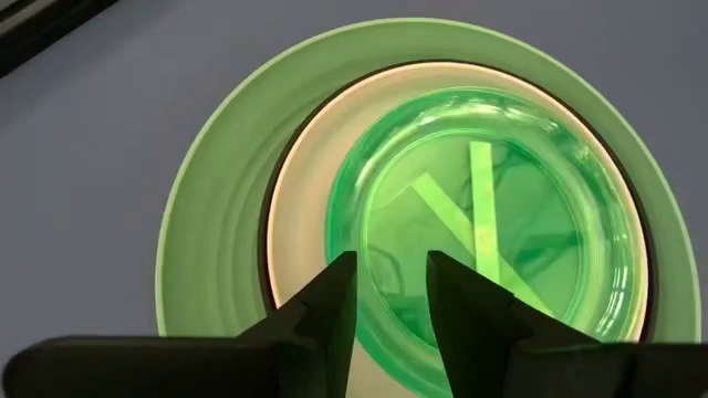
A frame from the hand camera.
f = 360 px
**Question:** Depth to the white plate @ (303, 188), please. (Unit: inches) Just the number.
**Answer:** 6.9

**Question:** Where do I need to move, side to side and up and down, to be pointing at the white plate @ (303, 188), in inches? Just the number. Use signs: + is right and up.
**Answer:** (-1.4, +0.1)

